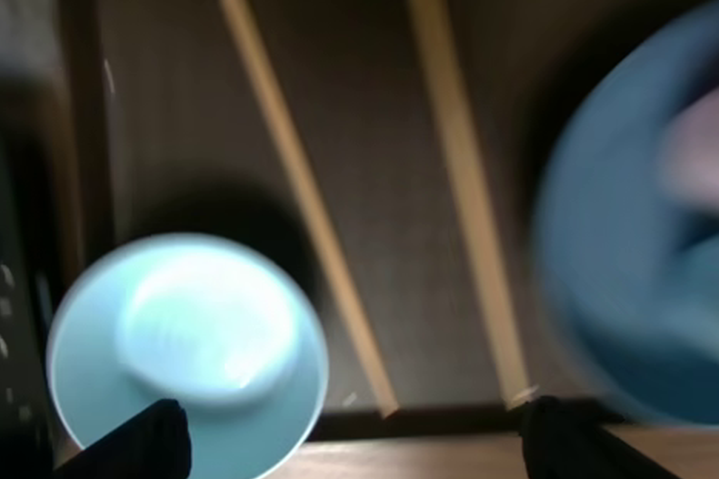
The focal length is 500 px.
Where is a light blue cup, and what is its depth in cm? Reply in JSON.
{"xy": [185, 322], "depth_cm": 25.8}
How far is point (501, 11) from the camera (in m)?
0.256
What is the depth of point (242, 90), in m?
0.248
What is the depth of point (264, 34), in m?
0.245
